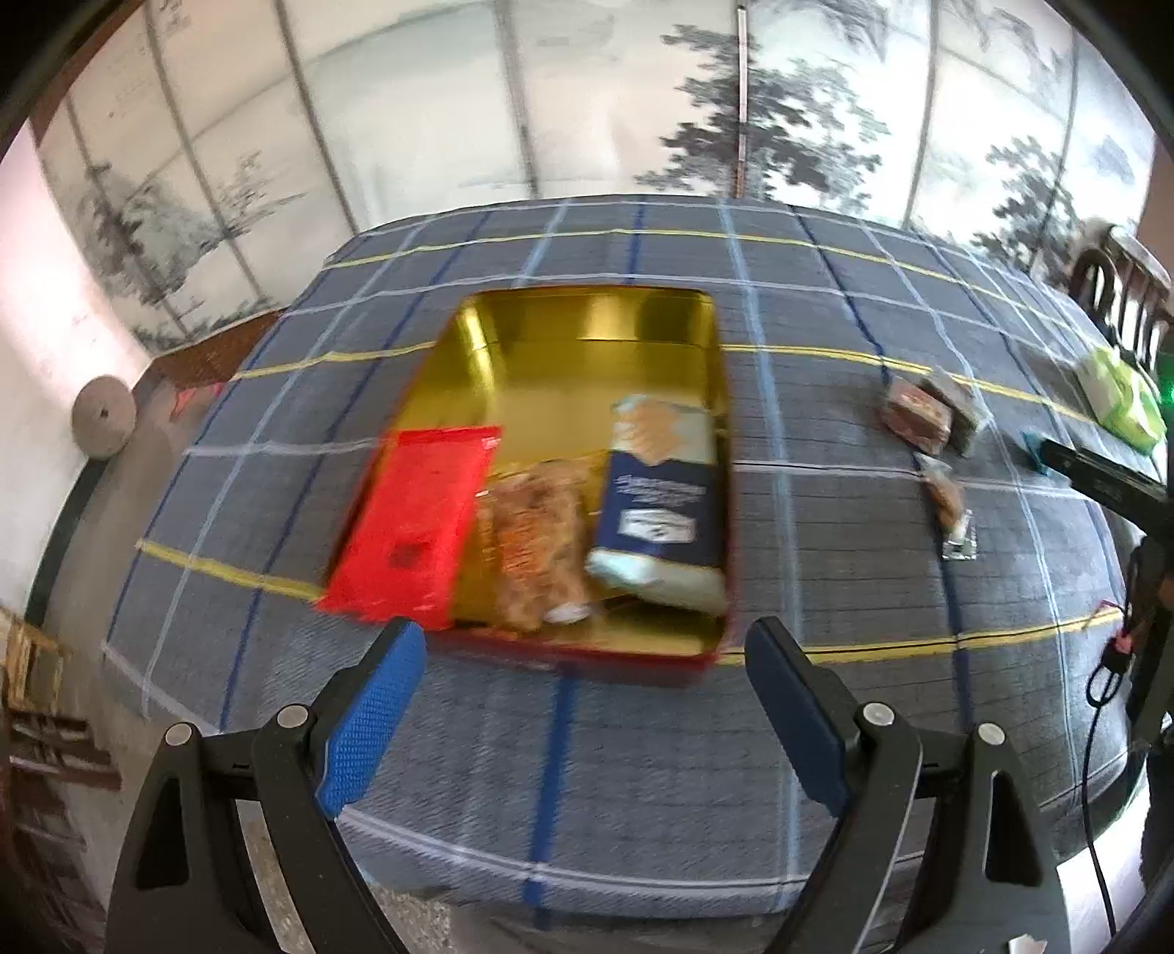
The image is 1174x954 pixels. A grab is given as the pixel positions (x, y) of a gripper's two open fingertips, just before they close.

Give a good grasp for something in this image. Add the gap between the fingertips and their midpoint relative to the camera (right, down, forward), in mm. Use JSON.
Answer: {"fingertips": [[922, 506], [971, 514]], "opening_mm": 43, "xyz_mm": [221, 7, 211]}

